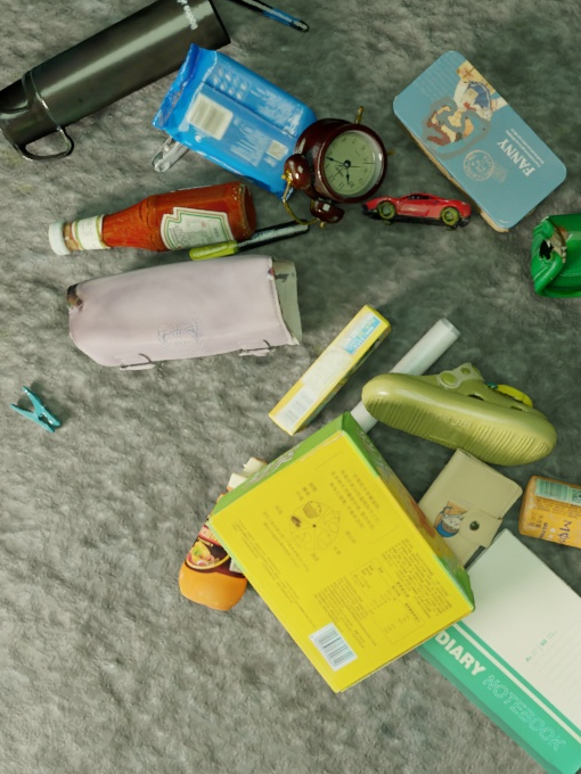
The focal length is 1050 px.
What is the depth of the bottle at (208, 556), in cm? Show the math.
Edges: (250, 458), (227, 610)
Real size across the view: about 15.2 cm
Size in the image = sqrt((250 - 227)^2 + (610 - 458)^2) = 154 px
Distance from the camera = focal length * real size / size in the image = 1050 * 15.2 / 154 = 103.6 cm
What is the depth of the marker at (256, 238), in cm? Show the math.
Edges: (189, 258), (310, 224)
Real size across the view: about 12.6 cm
Size in the image = sqrt((310 - 189)^2 + (258 - 224)^2) = 126 px
Distance from the camera = focal length * real size / size in the image = 1050 * 12.6 / 126 = 105.0 cm
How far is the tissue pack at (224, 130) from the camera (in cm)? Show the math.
Edges: (163, 98), (290, 155)
Real size across the view: about 13.6 cm
Size in the image = sqrt((290 - 163)^2 + (155 - 98)^2) = 139 px
Distance from the camera = focal length * real size / size in the image = 1050 * 13.6 / 139 = 102.7 cm
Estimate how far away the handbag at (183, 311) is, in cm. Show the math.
Edges: (69, 325), (297, 300)
Real size across the view: about 21.7 cm
Size in the image = sqrt((297 - 69)^2 + (325 - 300)^2) = 229 px
Distance from the camera = focal length * real size / size in the image = 1050 * 21.7 / 229 = 99.5 cm
